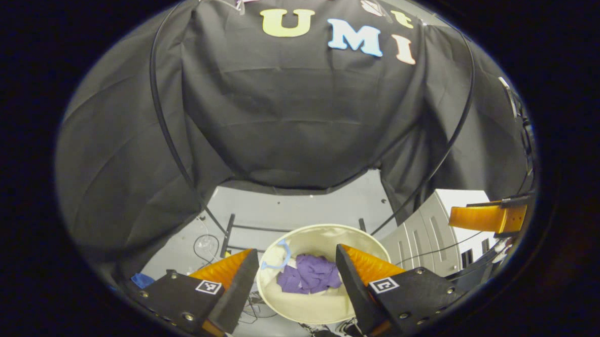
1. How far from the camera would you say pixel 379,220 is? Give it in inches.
38.4 inches
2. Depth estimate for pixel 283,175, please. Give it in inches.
46.9 inches
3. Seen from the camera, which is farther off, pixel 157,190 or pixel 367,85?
Pixel 367,85
